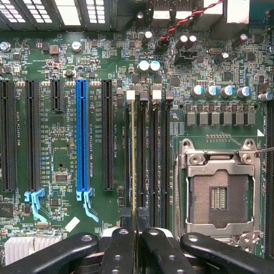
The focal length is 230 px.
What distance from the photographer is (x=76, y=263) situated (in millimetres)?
90

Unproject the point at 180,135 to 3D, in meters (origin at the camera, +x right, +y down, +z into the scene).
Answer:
(0.037, -0.001, 0.196)

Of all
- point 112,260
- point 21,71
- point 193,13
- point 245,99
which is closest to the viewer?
point 112,260

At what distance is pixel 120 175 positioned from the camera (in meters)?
0.191

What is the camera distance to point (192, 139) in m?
0.197

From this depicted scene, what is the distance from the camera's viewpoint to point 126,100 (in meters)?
0.172

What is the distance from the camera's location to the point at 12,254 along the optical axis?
17.1 centimetres

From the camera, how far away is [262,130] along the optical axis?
8.04 inches

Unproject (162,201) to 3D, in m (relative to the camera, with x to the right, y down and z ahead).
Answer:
(0.022, 0.055, 0.193)

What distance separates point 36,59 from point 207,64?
14.5cm

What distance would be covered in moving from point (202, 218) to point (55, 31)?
0.661ft

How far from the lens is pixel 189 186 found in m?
0.195

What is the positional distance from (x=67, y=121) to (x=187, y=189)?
116 millimetres

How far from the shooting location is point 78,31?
18.5 centimetres

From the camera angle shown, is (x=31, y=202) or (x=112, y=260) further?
(x=31, y=202)

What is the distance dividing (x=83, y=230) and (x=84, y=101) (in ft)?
0.359

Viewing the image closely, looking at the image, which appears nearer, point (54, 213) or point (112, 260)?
point (112, 260)
